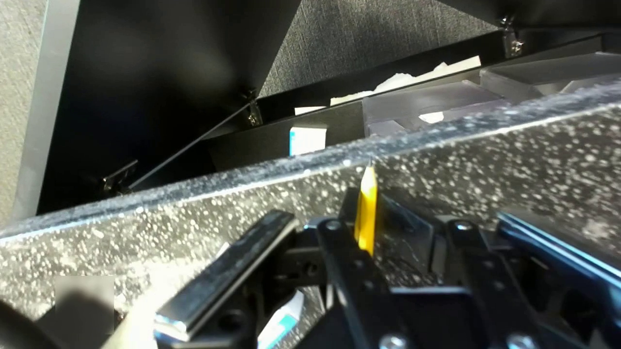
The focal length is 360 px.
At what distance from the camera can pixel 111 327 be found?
9.51 inches

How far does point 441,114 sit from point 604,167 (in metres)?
0.227

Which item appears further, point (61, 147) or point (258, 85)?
point (258, 85)

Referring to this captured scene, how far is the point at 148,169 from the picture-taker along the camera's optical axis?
0.447 meters

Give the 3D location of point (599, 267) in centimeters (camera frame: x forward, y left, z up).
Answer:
(9.9, -8.1, -2.6)

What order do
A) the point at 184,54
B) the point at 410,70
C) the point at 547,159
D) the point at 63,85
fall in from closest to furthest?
1. the point at 547,159
2. the point at 63,85
3. the point at 184,54
4. the point at 410,70

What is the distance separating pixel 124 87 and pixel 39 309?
7.01 inches

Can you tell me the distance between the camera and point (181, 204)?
20.0 cm

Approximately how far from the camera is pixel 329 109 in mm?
553

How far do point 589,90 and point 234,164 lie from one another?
51.9 centimetres

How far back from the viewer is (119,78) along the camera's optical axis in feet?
0.939

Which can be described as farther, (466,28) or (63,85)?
(466,28)

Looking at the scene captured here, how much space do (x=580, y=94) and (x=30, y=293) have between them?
346 mm

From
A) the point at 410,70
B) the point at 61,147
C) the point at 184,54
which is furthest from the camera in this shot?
the point at 410,70

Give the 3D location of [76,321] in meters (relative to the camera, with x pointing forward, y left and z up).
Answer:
(0.236, 0.155, -0.097)

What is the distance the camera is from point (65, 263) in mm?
228

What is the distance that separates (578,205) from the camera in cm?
16.4

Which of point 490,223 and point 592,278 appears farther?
point 490,223

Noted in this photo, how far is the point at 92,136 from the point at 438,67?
69.7cm

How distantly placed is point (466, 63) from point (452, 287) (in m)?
0.736

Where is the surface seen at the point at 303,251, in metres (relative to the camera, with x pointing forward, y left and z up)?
(0.112, 0.002, -0.024)

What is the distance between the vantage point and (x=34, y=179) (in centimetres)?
25.7

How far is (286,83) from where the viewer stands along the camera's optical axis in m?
1.032
